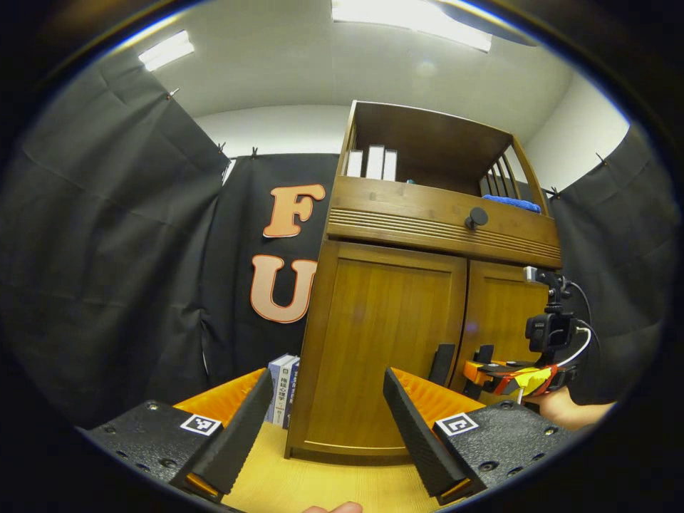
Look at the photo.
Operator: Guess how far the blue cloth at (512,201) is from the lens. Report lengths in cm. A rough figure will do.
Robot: 42
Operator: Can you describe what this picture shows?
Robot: A wide-angle view past black and orange gripper jaws shows a brown cabinet against black curtains, with the letters F and U hanging beside it and another hand-held gripper on the right.
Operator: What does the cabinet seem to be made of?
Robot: Wood
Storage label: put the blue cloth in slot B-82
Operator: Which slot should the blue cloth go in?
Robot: B-82
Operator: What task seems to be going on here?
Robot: Possibly opening the cabinet with grippers
